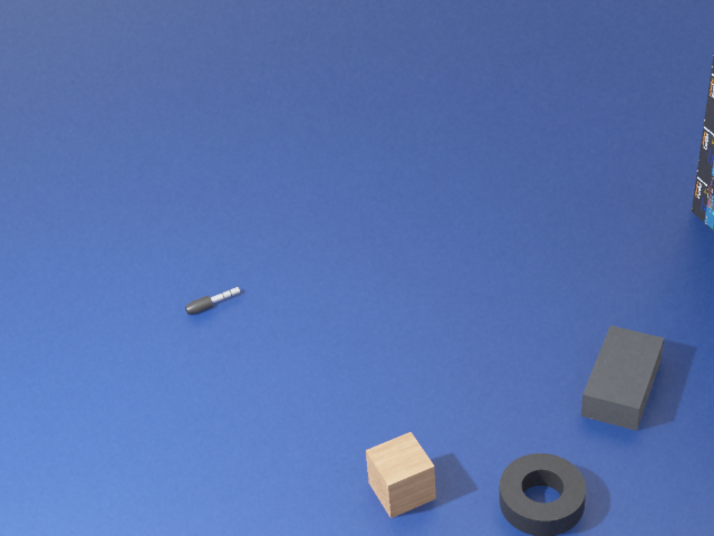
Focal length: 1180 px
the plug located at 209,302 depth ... 43.2 inches
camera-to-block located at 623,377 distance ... 38.0 inches
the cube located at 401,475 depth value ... 35.0 inches
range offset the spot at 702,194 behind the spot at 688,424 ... 7.1 inches
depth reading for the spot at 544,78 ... 53.8 inches
